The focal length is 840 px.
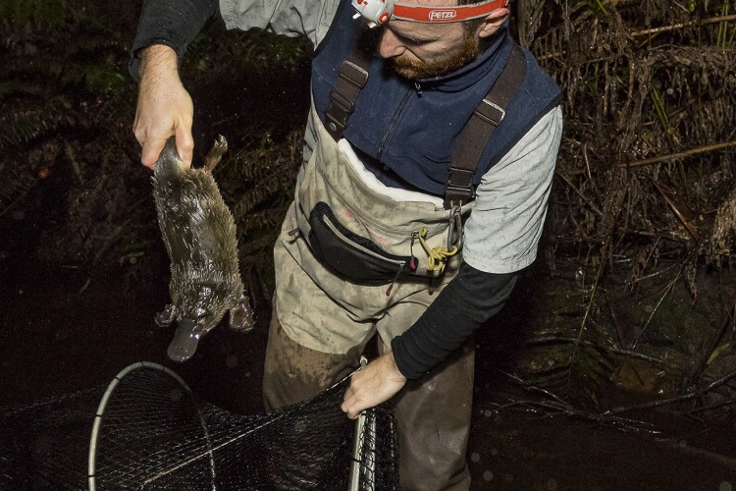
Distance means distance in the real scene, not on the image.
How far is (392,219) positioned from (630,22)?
8.15 ft

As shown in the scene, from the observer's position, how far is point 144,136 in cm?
249

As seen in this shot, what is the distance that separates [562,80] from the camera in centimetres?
460

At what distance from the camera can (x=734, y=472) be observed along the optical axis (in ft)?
14.2

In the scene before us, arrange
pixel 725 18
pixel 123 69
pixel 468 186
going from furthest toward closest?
1. pixel 123 69
2. pixel 725 18
3. pixel 468 186

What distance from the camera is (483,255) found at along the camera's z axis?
266 centimetres

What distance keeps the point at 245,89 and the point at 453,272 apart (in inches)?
108

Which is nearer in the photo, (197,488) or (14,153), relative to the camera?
(197,488)

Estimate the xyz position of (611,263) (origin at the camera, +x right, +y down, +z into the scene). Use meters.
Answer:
(1.43, 0.11, 4.93)

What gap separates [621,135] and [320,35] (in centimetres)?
232

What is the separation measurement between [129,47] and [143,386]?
120 inches

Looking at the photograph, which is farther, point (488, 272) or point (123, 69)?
point (123, 69)

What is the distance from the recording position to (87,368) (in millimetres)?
5093

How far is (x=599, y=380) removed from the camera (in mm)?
4862

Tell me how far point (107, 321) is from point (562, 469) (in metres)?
2.97

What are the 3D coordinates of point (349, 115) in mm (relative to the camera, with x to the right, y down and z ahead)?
(-59, -421, 2764)

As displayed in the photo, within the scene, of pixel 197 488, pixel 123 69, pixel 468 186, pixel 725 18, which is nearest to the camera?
pixel 468 186

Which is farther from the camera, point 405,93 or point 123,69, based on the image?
point 123,69

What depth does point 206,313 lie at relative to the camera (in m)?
2.75

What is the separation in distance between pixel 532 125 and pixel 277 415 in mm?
1327

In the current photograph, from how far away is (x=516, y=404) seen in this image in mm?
4784

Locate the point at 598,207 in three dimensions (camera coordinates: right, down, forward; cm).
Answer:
(131, -21, 482)

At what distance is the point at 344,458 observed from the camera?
3.18 metres
